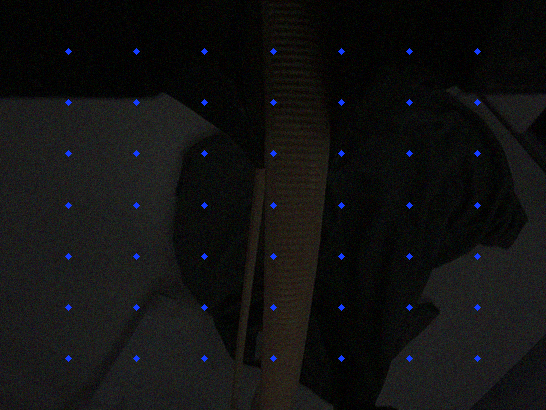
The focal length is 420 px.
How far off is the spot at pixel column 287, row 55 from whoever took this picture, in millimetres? 97
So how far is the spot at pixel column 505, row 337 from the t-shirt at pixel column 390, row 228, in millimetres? 354
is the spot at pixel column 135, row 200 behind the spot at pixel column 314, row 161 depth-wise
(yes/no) Yes
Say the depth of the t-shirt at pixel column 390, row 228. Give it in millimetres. 457
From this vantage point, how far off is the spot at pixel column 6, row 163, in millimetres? 368
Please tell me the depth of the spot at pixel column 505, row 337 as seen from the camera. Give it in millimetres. 635
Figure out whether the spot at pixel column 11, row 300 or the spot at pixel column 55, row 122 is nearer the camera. spot at pixel column 55, row 122
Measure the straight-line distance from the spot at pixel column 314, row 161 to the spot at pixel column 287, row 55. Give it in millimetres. 26
